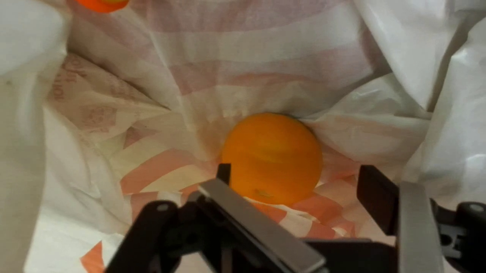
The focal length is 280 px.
Say the depth of the orange located at (272, 152). Round it. 0.20 m
Check whether the width of the orange located at (272, 152) is under 0.05 m. no
